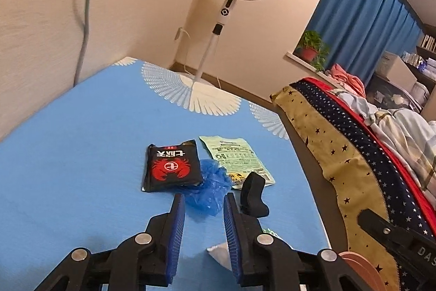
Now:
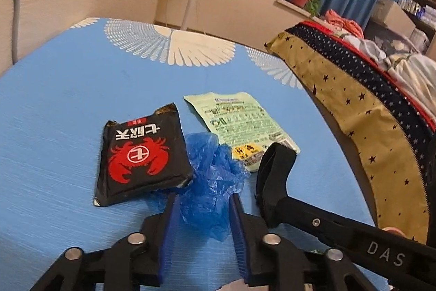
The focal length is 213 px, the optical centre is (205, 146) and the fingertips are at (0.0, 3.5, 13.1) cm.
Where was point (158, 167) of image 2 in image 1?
[183, 174]
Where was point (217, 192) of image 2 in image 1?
[215, 187]
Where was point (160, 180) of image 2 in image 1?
[184, 180]
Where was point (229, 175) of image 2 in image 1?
[223, 182]
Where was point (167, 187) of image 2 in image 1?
[188, 184]
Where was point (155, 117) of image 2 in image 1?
[182, 147]
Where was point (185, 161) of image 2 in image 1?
[199, 173]
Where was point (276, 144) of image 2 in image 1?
[254, 173]
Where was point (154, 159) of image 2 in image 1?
[181, 170]
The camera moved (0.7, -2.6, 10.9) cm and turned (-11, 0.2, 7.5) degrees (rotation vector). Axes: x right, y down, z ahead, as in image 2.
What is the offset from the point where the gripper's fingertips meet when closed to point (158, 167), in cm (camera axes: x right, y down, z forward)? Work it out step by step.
Same point in image 1: (183, 174)
Lens distortion: small
Without the rotation = (183, 174) rotated by (11, -0.2, -7.5) degrees = (184, 136)
Shift in y = 136 - 167 = -31 px
Pixels from centre = 136 - 146 = -10 px
Depth = (focal length * move down - pixels from centre * move ahead) / shift = (213 * (-2.6) - (-10) * 10.9) / (-31) = (-553.8 - (-109)) / (-31) = -444.8 / (-31) = 14.3 cm
Right of the camera = (x - centre x) * depth / focal length = (158 - 205) * 14.3 / 213 = -3.2 cm
Down from the camera = (y - centre y) * depth / focal length = (167 - 146) * 14.3 / 213 = 1.4 cm
From the fingertips = (right, down, depth) - fingertips = (-3.2, 1.4, 14.3) - (0.0, 3.5, 13.1) = (-3.2, -2.1, 1.2) cm
Is that point where the fingertips would close? no
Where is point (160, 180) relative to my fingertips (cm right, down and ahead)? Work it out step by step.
Same point in image 1: (184, 180)
Lens distortion: small
Without the rotation = (184, 180) rotated by (11, -0.2, -7.5) degrees = (185, 141)
Shift in y = 141 - 180 = -39 px
Pixels from centre = 141 - 146 = -5 px
Depth = (focal length * move down - pixels from centre * move ahead) / shift = (213 * (-2.6) - (-5) * 10.9) / (-39) = (-553.8 - (-54.5)) / (-39) = -499.3 / (-39) = 12.8 cm
Right of the camera = (x - centre x) * depth / focal length = (160 - 205) * 12.8 / 213 = -2.7 cm
Down from the camera = (y - centre y) * depth / focal length = (180 - 146) * 12.8 / 213 = 2.0 cm
From the fingertips = (right, down, depth) - fingertips = (-2.7, 2.0, 12.8) - (0.0, 3.5, 13.1) = (-2.7, -1.5, -0.3) cm
Is that point where the fingertips would close? maybe
